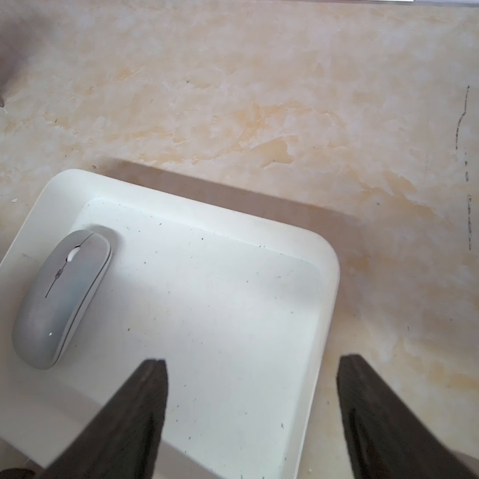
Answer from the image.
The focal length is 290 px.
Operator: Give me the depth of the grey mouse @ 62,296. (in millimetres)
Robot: 245 mm
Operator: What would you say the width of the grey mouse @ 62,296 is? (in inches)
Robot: 2.1 in
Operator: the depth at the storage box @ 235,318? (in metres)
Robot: 0.234 m
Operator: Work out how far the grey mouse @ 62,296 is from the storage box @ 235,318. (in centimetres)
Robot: 14.5 cm
